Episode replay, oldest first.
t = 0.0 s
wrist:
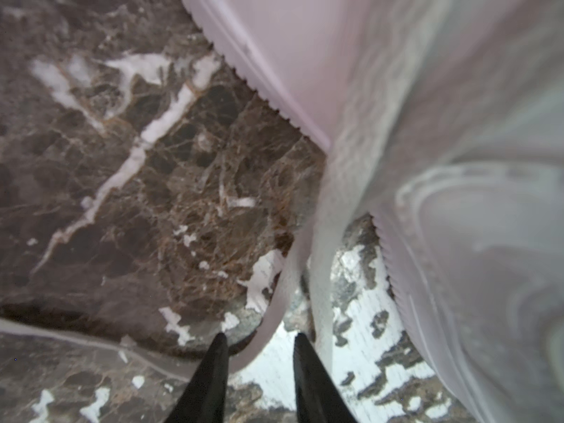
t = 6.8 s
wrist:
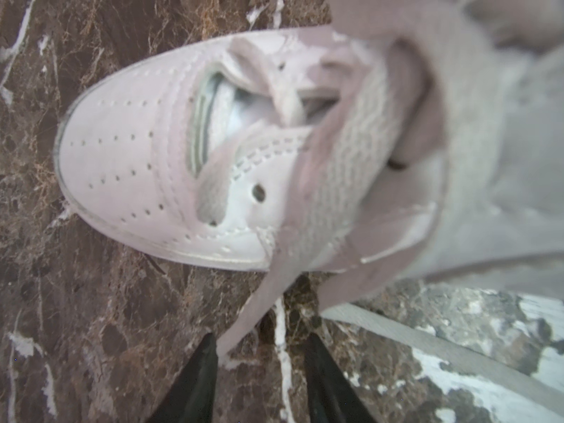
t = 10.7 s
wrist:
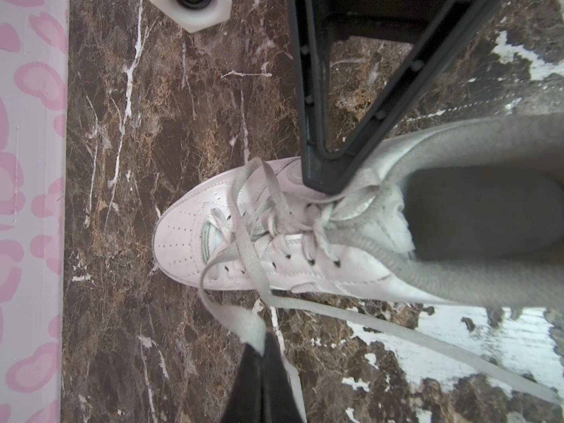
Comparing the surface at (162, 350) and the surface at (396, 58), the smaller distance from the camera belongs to the surface at (396, 58).
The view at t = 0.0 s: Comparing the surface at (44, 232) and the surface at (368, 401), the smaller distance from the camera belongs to the surface at (44, 232).
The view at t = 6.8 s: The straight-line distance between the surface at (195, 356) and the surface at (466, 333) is 0.120 meters.
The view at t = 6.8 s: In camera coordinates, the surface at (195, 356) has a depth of 0.077 meters.
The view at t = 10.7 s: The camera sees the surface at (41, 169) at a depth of 0.309 meters.
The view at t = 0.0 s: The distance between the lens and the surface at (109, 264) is 0.090 meters.
